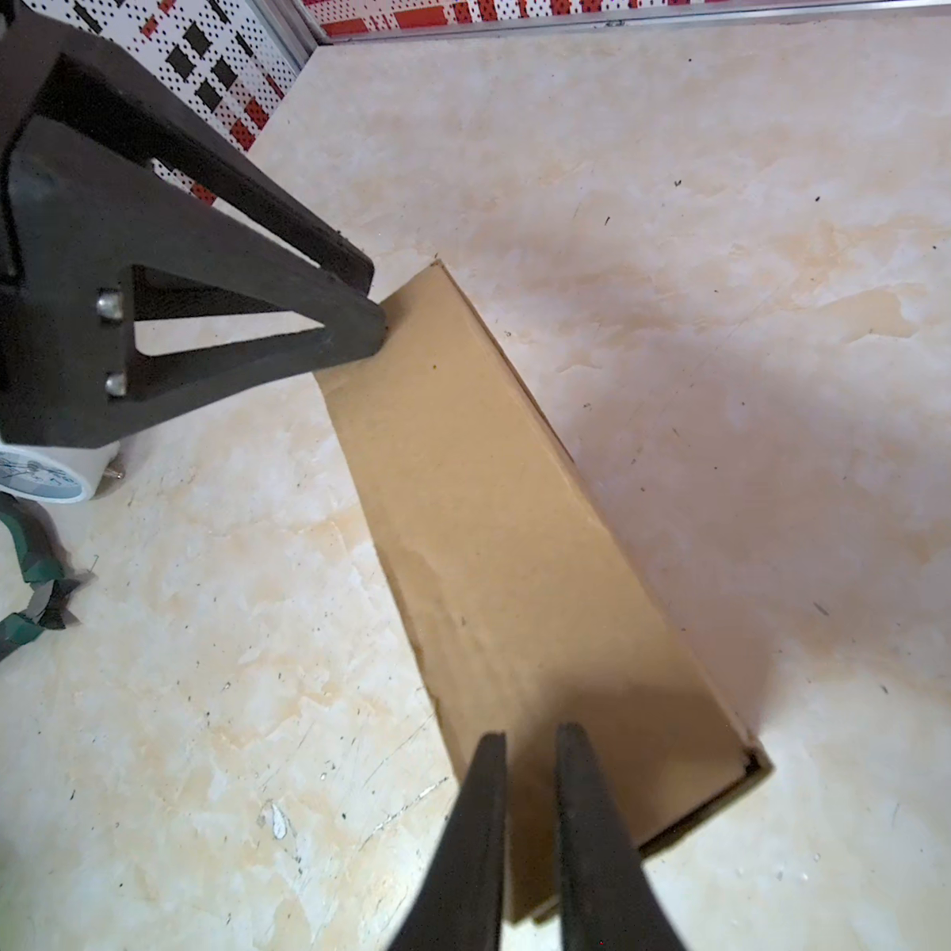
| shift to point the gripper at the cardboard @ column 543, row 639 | Right 0.5 cm, then up 0.9 cm. |
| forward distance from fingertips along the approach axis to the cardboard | 2.0 cm. |
